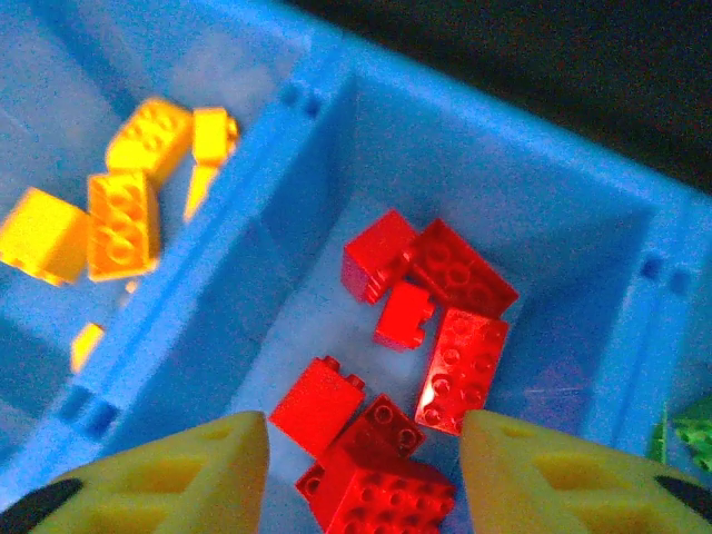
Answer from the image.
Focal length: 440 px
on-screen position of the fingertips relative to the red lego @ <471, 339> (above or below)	below
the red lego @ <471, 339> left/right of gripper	right
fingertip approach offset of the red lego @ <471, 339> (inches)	4.7
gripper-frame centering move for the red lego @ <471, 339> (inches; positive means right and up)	(2.3, -2.4)
